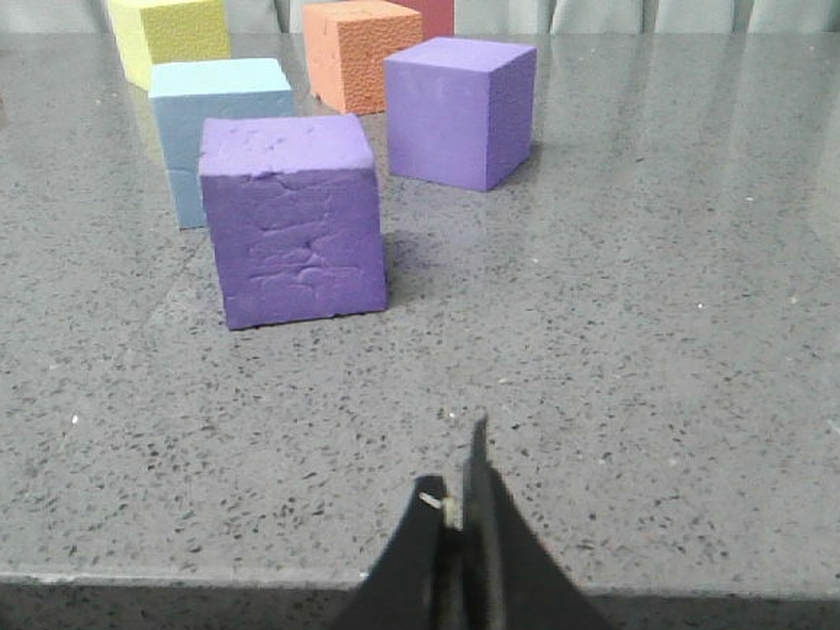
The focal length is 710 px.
How should the TCP move, along its own three axes, to reach the purple cube at [292, 199]? (in cm) Answer in JSON. Use signs: + is left and up and forward.

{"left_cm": 5.6, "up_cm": 2.8, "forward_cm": 14.4}

